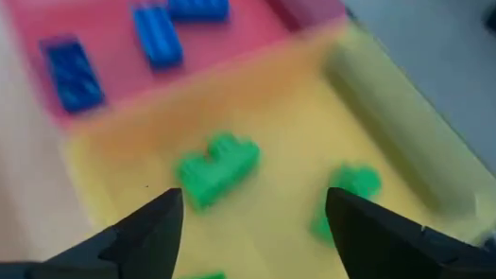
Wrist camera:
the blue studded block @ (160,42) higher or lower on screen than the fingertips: higher
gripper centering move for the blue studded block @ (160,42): left 69 mm, up 48 mm
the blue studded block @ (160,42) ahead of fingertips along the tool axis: 194 mm
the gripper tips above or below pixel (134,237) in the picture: above
